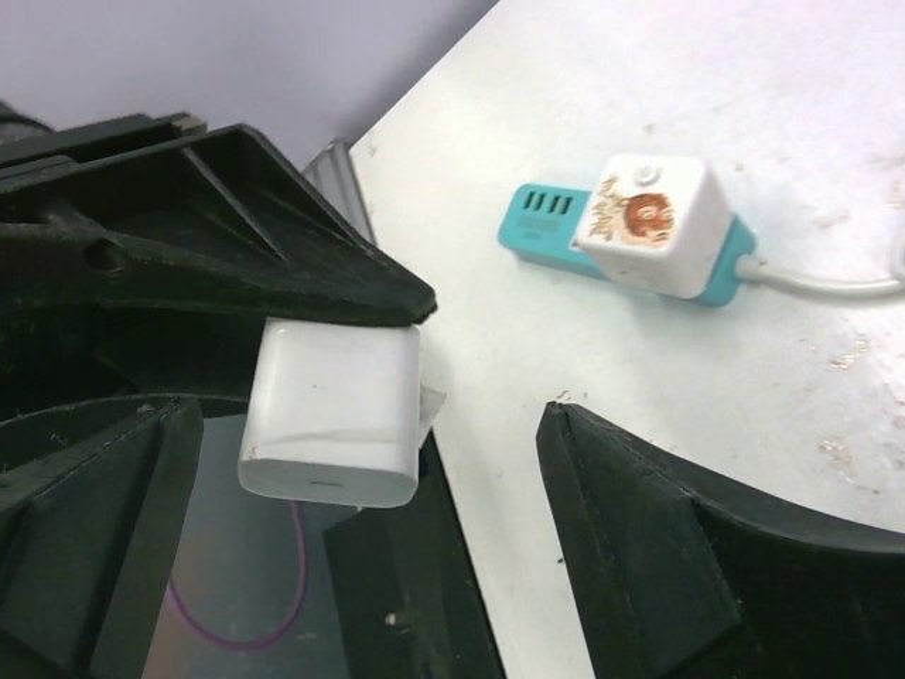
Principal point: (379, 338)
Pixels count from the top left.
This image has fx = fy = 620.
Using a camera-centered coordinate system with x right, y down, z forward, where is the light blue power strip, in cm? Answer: (11.5, -8.8, 42.6)
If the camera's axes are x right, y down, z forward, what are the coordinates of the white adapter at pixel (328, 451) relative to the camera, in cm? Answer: (-1.1, 2.5, 13.6)
